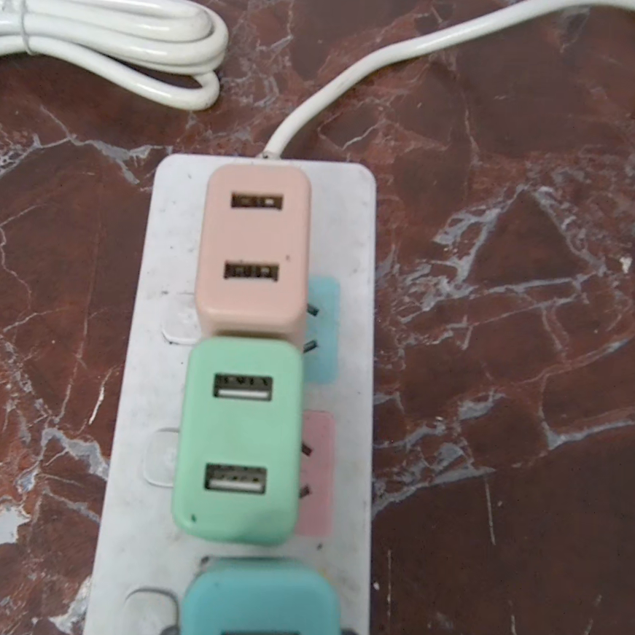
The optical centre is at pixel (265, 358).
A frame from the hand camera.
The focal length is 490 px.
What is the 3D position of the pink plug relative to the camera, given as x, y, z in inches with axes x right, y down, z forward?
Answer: 0.0, -1.0, 4.5
